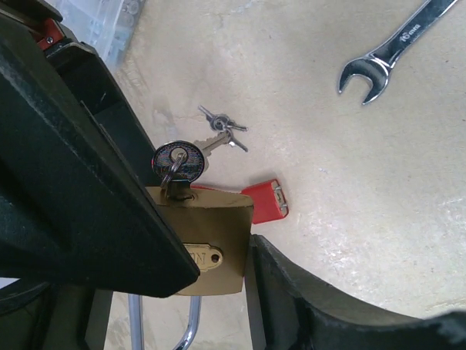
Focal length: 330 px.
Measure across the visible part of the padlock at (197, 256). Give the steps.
Real size ≈ 4.5 cm
Edges: (196, 295), (200, 189)
Size in pixels = √((200 − 196)² + (295 − 189)²) = 106 px
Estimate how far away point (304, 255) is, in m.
0.296
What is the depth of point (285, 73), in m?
0.270
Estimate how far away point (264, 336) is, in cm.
10.2
